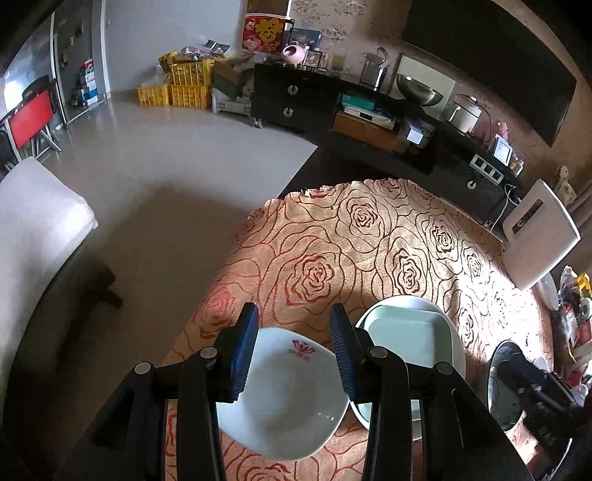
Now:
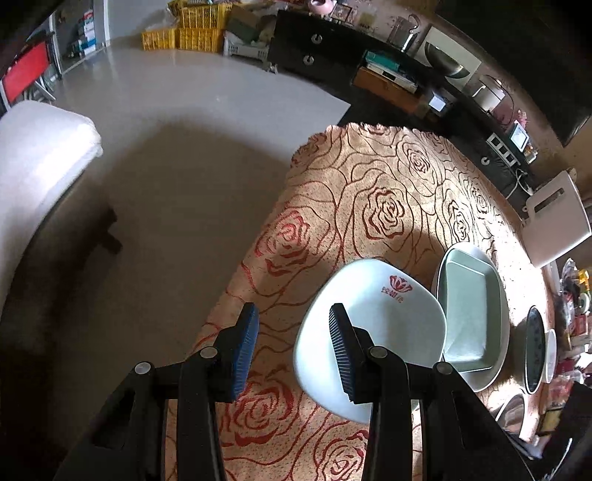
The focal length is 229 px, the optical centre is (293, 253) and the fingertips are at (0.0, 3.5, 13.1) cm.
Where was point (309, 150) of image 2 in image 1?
[247, 227]
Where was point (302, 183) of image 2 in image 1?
[233, 262]
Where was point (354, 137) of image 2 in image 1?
[291, 207]
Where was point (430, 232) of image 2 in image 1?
[364, 289]
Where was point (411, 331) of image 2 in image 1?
[319, 387]
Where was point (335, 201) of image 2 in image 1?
[261, 274]
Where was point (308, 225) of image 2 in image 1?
[234, 298]
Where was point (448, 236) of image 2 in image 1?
[388, 289]
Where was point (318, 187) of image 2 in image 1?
[246, 264]
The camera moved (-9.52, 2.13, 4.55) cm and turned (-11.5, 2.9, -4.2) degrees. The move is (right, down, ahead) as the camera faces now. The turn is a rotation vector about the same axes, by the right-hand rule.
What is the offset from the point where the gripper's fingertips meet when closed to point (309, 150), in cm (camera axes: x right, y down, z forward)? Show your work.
Match in image 1: (247, 227)
Lens distortion: small
Without the rotation = (247, 227) rotated by (11.5, -2.9, 4.2) degrees = (236, 174)
Parallax in x = 236 - 309 = -73 px
Pixels from centre = 236 - 293 = -57 px
Depth = (focal length * move right - pixels from centre * move ahead) / parallax = (229 * (-9.52) - (-57) * 4.55) / (-73) = (-2180.08 - (-259.35)) / (-73) = -1920.73 / (-73) = 26.3 cm
Right of the camera: about 2.0 cm
Down from the camera: about -12.7 cm
From the fingertips = (right, down, depth) - fingertips = (2.0, -12.7, 26.3) - (0.0, 3.5, 13.1) = (2.0, -16.2, 13.2) cm
Would the fingertips close on that exact spot? no
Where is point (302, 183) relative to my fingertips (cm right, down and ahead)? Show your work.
Match in image 1: (233, 262)
Lens distortion: small
Without the rotation = (233, 262) rotated by (11.5, -2.9, 4.2) degrees = (221, 211)
Parallax in x = 221 - 302 = -81 px
Pixels from centre = 221 - 293 = -72 px
Depth = (focal length * move right - pixels from centre * move ahead) / parallax = (229 * (-9.52) - (-72) * 4.55) / (-81) = (-2180.08 - (-327.6)) / (-81) = -1852.48 / (-81) = 22.9 cm
Right of the camera = (x - centre x) * depth / focal length = (302 - 293) * 22.9 / 229 = 0.9 cm
Down from the camera = (y - centre y) * depth / focal length = (183 - 253) * 22.9 / 229 = -7.0 cm
From the fingertips = (right, down, depth) - fingertips = (0.9, -7.0, 22.9) - (0.0, 3.5, 13.1) = (0.9, -10.5, 9.8) cm
Would the fingertips close on that exact spot? no
